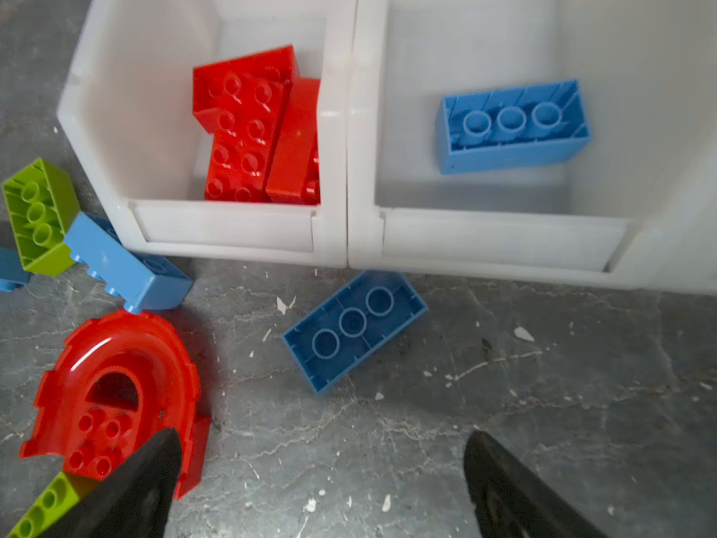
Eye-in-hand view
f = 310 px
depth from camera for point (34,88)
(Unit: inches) About 8.6 inches.
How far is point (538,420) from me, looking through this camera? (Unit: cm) About 15.6 centimetres.
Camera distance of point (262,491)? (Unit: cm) About 15.4 centimetres.
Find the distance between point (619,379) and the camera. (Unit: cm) About 15.8 centimetres.
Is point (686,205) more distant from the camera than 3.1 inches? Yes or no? Yes.
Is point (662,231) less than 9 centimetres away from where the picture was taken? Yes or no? No.
